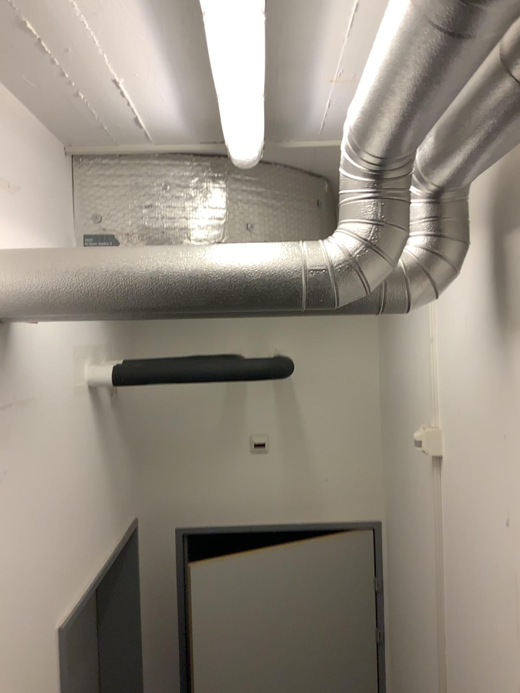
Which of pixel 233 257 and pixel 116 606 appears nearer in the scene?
pixel 233 257

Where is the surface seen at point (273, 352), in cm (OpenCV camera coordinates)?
(7, 6, 280)

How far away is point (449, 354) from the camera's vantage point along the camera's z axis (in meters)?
1.64

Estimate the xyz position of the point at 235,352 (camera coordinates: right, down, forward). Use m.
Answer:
(-0.11, 0.06, 2.79)

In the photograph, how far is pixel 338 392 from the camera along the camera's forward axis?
9.17ft

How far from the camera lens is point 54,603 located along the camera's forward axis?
1.64m

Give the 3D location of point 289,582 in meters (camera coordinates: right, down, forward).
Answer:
(0.14, 1.09, 2.58)

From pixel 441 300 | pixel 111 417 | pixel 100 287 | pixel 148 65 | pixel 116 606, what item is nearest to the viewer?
pixel 100 287

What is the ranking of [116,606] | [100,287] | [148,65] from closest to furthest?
[100,287]
[148,65]
[116,606]

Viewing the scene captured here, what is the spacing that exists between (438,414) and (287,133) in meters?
0.98

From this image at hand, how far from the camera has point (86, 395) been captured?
2.02 meters

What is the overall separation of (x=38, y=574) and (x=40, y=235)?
0.94 metres

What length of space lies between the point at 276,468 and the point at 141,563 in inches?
30.6

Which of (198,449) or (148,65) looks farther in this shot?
(198,449)

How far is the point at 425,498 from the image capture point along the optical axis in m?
2.03

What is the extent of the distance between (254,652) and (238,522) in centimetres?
56

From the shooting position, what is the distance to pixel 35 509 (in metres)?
1.53

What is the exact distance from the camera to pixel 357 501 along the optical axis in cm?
280

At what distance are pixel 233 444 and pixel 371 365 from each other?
77 cm

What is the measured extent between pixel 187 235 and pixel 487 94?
4.16ft

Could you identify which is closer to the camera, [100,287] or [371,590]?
[100,287]

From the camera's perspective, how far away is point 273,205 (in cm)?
212

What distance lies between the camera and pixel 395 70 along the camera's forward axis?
74cm
